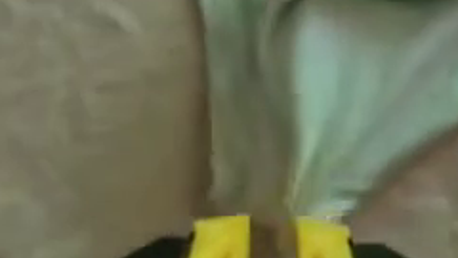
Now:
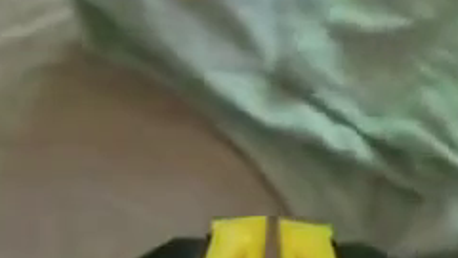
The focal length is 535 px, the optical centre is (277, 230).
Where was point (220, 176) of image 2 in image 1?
out of view
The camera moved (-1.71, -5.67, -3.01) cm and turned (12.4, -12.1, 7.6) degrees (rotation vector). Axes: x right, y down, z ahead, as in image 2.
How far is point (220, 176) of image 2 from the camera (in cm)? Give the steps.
Match in image 1: out of view, so can't triangulate
Estimated depth ≈ 22.5 cm
